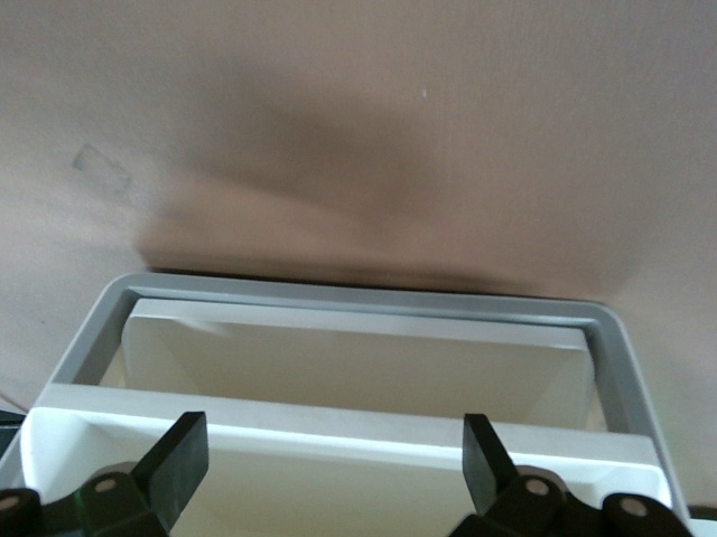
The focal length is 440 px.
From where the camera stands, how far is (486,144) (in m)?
0.167

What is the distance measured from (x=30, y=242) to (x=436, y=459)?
0.257 m

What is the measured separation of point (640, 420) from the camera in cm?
19.1

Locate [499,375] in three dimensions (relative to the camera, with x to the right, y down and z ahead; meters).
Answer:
(0.077, 0.058, 0.245)

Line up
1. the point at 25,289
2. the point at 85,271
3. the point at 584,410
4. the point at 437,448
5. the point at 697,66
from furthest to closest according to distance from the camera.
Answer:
1. the point at 25,289
2. the point at 85,271
3. the point at 584,410
4. the point at 437,448
5. the point at 697,66

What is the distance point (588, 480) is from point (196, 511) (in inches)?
8.13

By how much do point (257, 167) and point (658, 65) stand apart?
151mm

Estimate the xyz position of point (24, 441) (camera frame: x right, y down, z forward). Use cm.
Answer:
(-14.7, 7.3, 18.8)

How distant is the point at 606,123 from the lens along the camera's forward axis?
0.504 feet

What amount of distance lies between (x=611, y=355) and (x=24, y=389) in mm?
560

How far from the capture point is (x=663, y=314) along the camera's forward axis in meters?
0.234

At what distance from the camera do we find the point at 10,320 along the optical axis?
341 millimetres

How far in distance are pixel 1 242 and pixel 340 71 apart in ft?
0.787

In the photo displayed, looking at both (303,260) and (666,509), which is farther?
(303,260)

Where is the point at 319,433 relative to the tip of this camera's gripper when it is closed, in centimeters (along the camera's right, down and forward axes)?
(-0.7, 0.4, 1.4)

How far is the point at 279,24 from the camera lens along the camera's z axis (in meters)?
0.141

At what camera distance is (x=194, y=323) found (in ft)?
0.799

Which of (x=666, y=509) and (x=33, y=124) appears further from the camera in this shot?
(x=33, y=124)

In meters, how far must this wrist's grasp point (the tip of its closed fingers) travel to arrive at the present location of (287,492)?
0.078

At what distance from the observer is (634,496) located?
0.098 m

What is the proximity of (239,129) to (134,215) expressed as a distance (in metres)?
0.089

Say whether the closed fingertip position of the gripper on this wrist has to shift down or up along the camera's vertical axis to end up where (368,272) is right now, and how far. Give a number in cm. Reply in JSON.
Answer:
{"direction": "up", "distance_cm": 6.3}

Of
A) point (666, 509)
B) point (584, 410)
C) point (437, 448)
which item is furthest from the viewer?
point (584, 410)

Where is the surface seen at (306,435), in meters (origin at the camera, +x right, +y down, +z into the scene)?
(-0.023, 0.067, 0.178)

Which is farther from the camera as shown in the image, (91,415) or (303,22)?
(91,415)

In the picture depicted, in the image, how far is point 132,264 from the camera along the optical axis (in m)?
0.261

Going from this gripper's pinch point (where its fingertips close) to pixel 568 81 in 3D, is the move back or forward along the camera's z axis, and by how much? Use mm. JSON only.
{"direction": "back", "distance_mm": 20}
